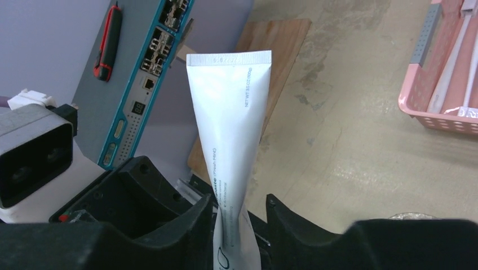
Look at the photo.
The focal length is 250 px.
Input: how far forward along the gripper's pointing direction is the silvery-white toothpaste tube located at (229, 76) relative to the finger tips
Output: 0.026 m
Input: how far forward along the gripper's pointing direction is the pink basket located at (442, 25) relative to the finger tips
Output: 0.238 m
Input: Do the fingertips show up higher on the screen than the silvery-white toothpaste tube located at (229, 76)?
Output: No
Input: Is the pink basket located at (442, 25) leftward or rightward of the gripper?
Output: Right
